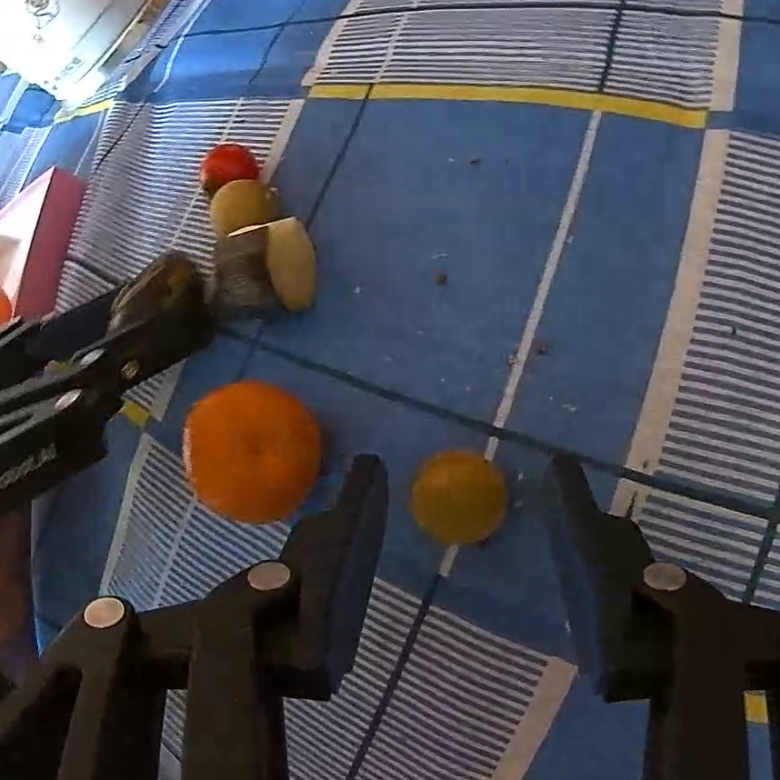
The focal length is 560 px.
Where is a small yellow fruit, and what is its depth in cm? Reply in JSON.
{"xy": [458, 491], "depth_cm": 12.9}
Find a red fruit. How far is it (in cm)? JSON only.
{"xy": [226, 163], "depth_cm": 20.2}
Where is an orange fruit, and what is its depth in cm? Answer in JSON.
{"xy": [251, 442], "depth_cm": 13.9}
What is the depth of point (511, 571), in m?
0.134
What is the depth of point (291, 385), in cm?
17.8
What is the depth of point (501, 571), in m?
0.134
